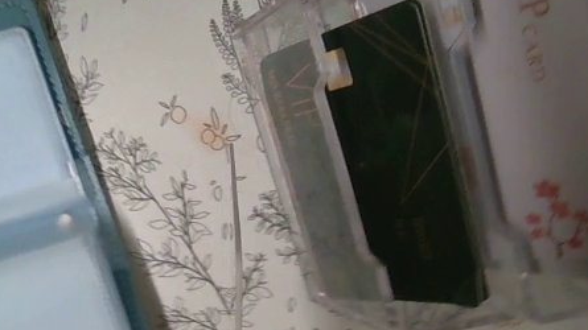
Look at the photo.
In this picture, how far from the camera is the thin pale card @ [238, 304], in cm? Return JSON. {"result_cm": 19.1}
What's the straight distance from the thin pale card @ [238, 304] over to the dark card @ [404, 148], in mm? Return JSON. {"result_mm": 83}
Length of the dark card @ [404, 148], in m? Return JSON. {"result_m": 0.085}
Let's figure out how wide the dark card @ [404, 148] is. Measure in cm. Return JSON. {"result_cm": 3.0}
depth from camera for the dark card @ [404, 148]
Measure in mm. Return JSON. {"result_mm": 144}
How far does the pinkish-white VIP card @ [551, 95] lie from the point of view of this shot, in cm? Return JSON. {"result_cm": 12.7}
